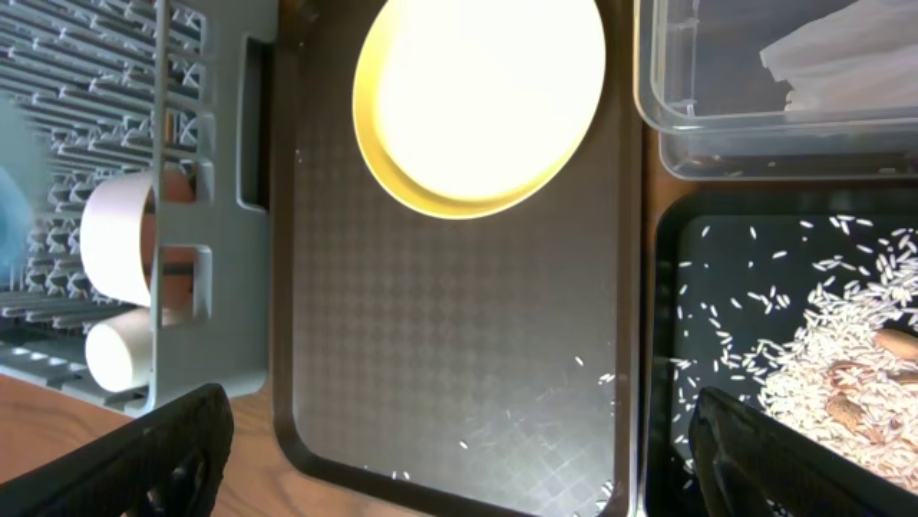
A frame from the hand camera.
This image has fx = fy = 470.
Q1. From the tips of the fingers, how far is it to the yellow plate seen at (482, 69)?
(A) 0.19 m
(B) 0.28 m
(C) 0.43 m
A1. (B)

